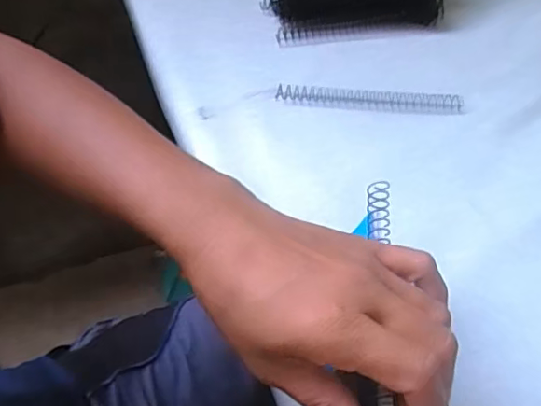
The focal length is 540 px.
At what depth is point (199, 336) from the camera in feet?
1.684

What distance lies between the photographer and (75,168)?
10.95 inches

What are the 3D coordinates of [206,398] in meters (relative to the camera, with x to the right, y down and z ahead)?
(-0.053, 0.168, 0.473)

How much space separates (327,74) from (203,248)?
262 mm

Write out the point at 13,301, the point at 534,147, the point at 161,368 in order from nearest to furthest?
the point at 534,147 < the point at 161,368 < the point at 13,301

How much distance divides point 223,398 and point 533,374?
0.266 meters

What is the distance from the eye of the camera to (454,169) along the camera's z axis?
1.320 feet

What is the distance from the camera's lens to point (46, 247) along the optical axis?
114.3 centimetres

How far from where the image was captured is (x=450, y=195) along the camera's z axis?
38.9cm

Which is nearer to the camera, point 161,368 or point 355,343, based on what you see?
point 355,343

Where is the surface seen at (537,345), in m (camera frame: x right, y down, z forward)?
(0.170, 0.091, 0.323)

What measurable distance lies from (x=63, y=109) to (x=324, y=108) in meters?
0.211

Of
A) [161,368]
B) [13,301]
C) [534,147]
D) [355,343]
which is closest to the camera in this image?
[355,343]

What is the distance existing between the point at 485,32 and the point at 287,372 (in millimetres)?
404

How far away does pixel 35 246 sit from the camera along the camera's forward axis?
1.133 meters

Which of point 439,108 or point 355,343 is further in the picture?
point 439,108

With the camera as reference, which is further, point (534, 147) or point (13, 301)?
point (13, 301)

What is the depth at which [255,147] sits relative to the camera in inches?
16.77

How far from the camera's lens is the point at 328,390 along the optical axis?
0.733ft

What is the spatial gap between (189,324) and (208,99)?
21.1cm

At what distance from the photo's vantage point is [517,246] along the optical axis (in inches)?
14.30

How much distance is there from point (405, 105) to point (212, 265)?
269 millimetres

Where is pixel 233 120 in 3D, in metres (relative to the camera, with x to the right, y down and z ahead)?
(-0.028, -0.065, 0.436)
